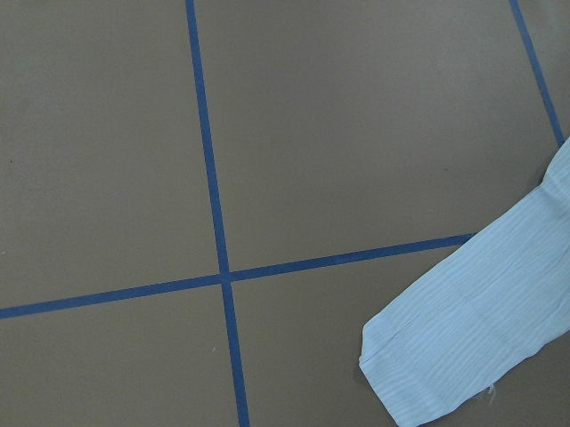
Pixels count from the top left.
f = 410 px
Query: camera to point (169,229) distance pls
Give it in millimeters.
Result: I'd say 433 mm.
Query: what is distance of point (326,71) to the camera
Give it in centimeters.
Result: Close to 48.3 cm.
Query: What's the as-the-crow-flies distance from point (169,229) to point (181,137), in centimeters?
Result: Straight line: 10.4 cm.
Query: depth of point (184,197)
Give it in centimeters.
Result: Estimated at 44.1 cm.
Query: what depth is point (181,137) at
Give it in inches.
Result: I'd estimate 18.0 in.
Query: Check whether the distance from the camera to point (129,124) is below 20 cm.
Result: No.
